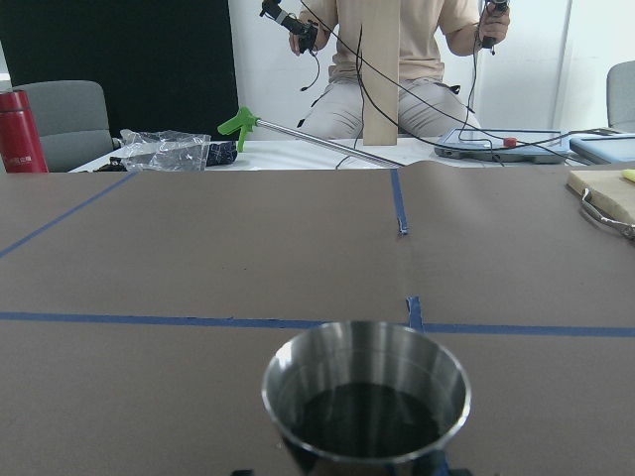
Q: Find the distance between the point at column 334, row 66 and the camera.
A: The point at column 334, row 66 sits about 67 in away.
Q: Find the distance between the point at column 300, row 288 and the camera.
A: The point at column 300, row 288 sits about 15 in away.
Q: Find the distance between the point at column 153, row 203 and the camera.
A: The point at column 153, row 203 sits about 23 in away.
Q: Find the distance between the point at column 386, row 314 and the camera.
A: The point at column 386, row 314 sits about 13 in away.
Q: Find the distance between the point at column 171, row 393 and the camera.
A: The point at column 171, row 393 sits about 11 in away.
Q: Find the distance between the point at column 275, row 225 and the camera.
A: The point at column 275, row 225 sits about 20 in away.
